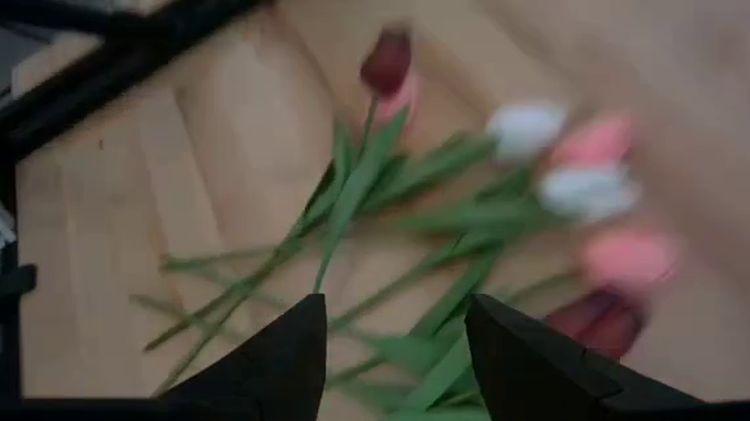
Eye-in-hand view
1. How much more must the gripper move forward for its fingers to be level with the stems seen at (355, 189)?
177 millimeters
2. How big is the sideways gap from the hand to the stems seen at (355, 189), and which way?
left 15 millimeters
